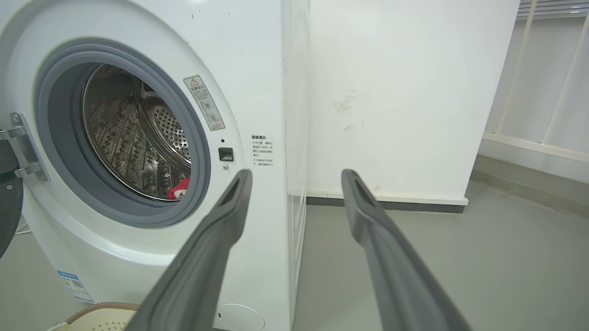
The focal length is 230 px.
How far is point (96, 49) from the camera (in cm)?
32.2
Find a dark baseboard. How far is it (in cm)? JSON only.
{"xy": [314, 201], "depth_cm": 108.4}
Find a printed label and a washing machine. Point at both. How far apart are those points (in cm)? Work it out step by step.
Printed label: pixel (193, 82), depth ≈ 32.4 cm
Washing machine: pixel (187, 55), depth ≈ 30.8 cm
Offset across the image ≈ 3.1 cm
Depth offset = 32.4 − 30.8 = 1.6 cm
Total distance = √(offset across the image² + depth offset²) = √(3.1² + 1.6²) = 3.5 cm
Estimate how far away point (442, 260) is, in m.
0.752
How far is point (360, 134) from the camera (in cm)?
93.0
